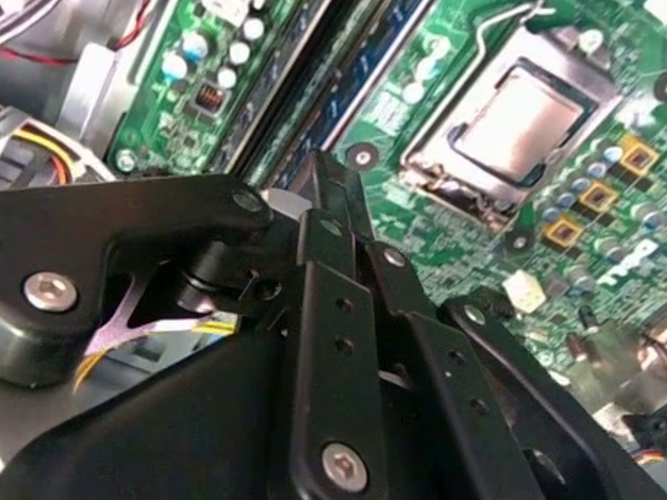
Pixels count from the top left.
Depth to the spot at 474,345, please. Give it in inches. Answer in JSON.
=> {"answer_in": 4.7}
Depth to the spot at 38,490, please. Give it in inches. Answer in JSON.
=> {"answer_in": 2.1}
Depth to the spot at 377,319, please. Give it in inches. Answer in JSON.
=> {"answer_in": 4.5}
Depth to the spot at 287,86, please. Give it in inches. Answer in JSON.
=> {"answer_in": 7.3}
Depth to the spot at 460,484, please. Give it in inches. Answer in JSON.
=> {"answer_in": 3.0}
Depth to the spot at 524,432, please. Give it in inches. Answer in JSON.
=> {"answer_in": 4.4}
